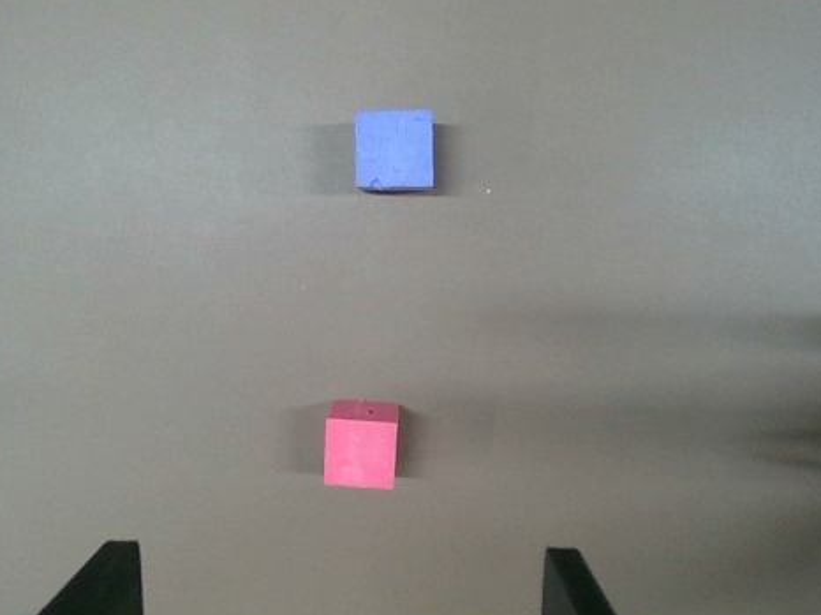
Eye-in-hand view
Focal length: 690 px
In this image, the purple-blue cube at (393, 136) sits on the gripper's right.
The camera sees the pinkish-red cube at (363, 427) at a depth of 57 cm.
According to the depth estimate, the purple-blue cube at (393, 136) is 53 cm from the camera.
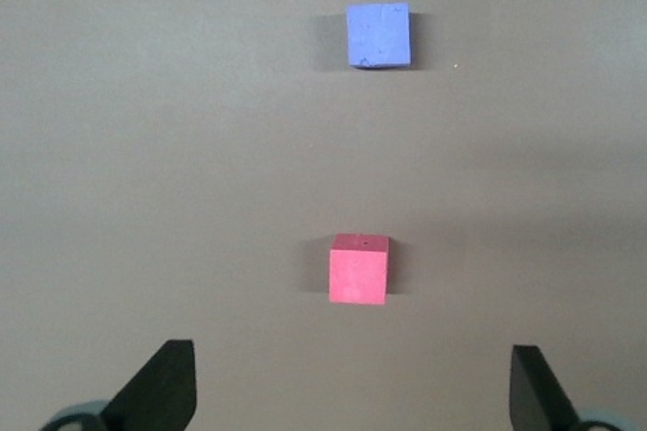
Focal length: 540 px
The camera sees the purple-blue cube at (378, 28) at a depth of 52 cm.
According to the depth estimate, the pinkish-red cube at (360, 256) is 56 cm from the camera.
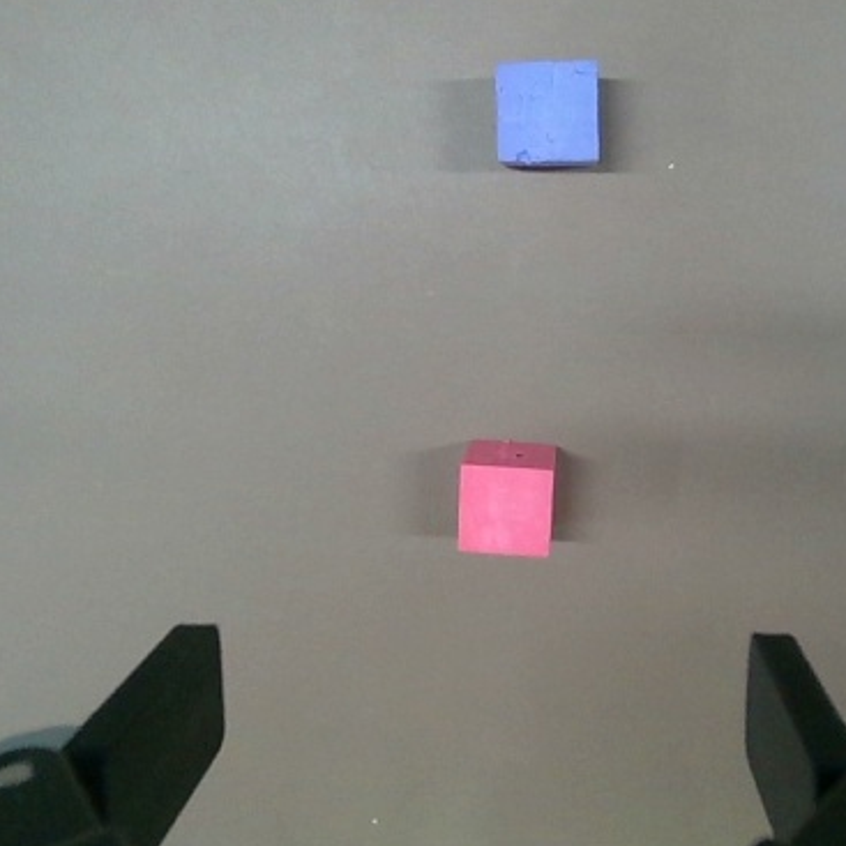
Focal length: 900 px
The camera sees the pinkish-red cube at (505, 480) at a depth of 57 cm.
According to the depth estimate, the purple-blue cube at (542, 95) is 53 cm from the camera.
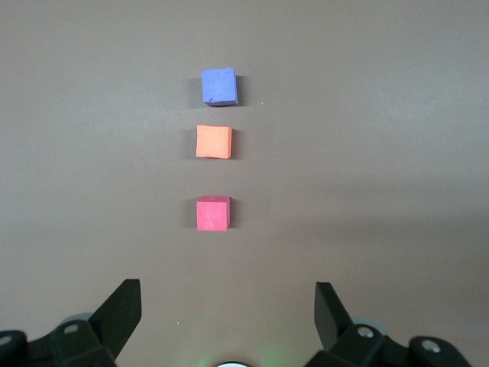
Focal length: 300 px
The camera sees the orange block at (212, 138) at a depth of 56 cm.
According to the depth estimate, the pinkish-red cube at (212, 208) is 58 cm from the camera.
